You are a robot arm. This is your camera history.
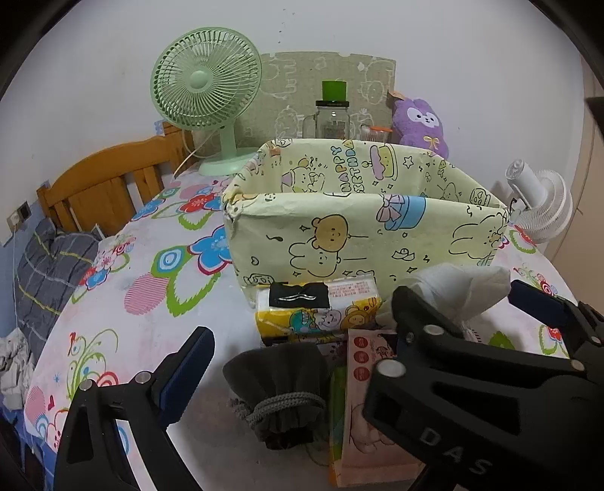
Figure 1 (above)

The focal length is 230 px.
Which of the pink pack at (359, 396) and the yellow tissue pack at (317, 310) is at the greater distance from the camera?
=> the yellow tissue pack
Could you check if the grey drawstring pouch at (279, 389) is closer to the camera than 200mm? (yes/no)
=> yes
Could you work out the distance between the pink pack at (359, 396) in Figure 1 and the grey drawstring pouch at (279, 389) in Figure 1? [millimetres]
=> 40mm
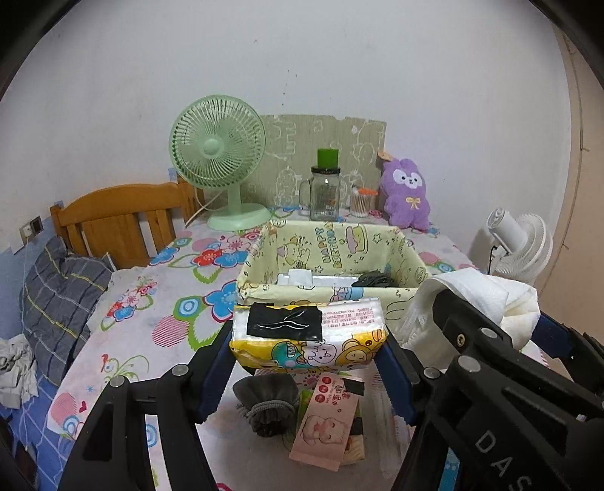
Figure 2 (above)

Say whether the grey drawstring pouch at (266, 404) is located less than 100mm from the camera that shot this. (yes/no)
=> no
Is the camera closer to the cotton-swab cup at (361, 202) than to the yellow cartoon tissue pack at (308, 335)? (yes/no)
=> no
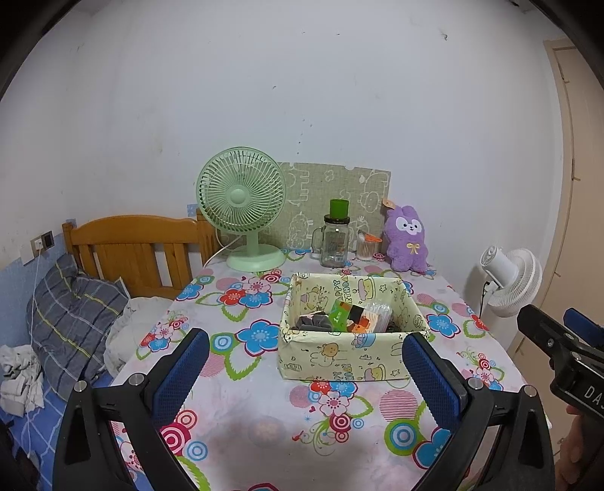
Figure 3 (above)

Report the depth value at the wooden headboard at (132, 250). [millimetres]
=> 756mm
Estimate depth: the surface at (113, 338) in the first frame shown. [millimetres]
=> 154mm
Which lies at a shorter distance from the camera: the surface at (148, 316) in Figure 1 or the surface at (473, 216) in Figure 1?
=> the surface at (473, 216) in Figure 1
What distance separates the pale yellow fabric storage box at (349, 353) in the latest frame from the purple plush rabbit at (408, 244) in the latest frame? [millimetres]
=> 477mm
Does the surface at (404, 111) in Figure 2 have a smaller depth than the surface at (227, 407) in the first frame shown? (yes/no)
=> no
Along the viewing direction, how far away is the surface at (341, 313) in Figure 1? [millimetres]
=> 127mm
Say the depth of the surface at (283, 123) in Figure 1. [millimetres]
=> 536mm
